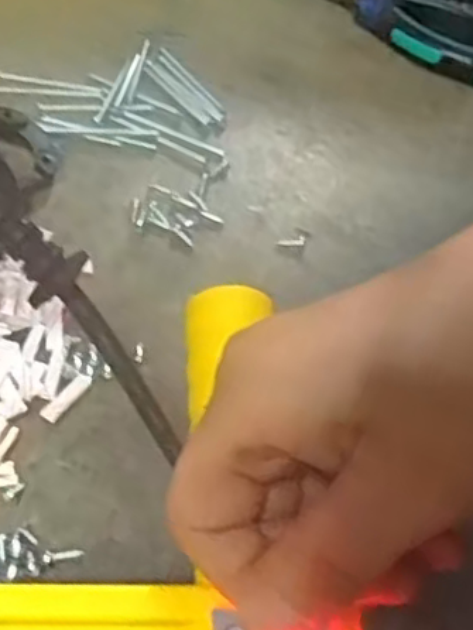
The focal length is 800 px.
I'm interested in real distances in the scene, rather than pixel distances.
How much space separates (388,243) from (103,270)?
134 millimetres

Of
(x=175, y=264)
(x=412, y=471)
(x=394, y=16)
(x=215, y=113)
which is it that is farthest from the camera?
(x=394, y=16)

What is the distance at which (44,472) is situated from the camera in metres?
0.287

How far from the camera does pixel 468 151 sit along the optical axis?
1.417 ft

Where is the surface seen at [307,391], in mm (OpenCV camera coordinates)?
(15, 17, 184)

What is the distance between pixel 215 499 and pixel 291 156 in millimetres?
261

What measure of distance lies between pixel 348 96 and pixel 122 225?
0.170m

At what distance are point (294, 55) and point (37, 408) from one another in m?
0.290

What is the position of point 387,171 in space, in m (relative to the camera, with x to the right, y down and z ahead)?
(0.075, -0.072, 0.415)

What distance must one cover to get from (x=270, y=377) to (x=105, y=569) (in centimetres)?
12.0

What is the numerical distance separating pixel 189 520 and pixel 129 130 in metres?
0.262

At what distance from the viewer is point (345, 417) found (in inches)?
7.22

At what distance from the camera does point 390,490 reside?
181 mm

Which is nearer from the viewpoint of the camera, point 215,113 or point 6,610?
point 6,610

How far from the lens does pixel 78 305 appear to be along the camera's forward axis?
0.746ft

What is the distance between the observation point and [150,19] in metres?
0.490

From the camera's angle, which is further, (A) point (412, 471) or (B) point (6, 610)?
(B) point (6, 610)

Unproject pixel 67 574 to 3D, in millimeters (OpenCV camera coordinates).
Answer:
(-57, 86, 265)

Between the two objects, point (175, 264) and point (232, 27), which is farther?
point (232, 27)

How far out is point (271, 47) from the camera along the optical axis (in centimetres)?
48.6

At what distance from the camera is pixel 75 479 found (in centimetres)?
28.8

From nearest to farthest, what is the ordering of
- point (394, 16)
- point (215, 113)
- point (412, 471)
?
point (412, 471)
point (215, 113)
point (394, 16)

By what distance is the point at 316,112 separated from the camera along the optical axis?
446mm
